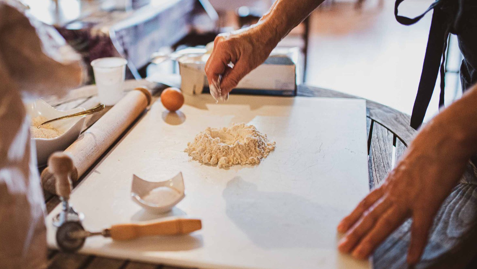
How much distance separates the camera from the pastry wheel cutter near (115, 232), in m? It's roughly 0.847 m from the lens.
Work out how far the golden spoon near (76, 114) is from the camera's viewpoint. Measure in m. Maybe 1.120 m.
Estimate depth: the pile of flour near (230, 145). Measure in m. Close to 1.052 m.
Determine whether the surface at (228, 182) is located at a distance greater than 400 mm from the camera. Yes.
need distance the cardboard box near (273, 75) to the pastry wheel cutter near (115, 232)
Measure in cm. Just about 56.5 cm.
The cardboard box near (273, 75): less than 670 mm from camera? No.
